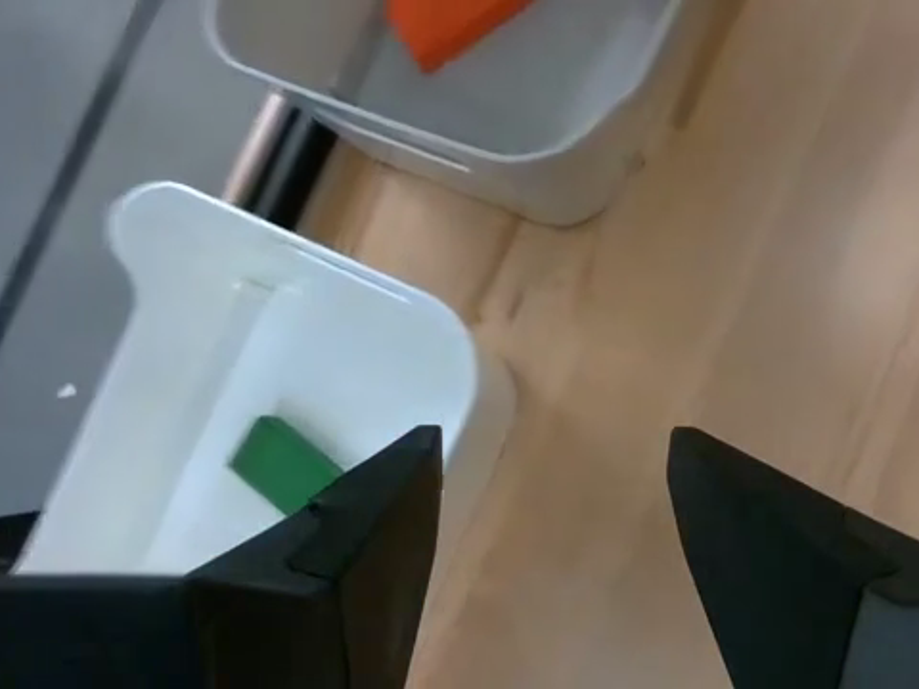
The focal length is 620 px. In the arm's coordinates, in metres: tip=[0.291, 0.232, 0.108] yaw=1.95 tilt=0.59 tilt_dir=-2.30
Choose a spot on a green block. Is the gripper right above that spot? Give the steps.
Green block: at (282, 466)
Going straight down, the gripper lands at: (632, 456)
Gap right in the picture ≈ -0.134 m
Gap up in the picture ≈ -0.004 m
Picture right, in the arm's axes = (cos(yaw), sin(yaw)) = (cos(1.95), sin(1.95)) = (-0.370, 0.929)
Picture up, in the arm's axes = (-sin(yaw), cos(yaw)) = (-0.929, -0.370)
Move = gap right * picture right + gap up * picture up = -0.134 * (-0.370, 0.929) + (-0.004) * (-0.929, -0.370) = (0.053, -0.123) m
New position = tip + move = (0.291, 0.232) + (0.053, -0.123) = (0.344, 0.109) m
Distance to move = sqrt(0.053^2 + (-0.123)^2) = 0.134 m
Lined up (within 0.02 m)? 0.134 >= 0.02, so no
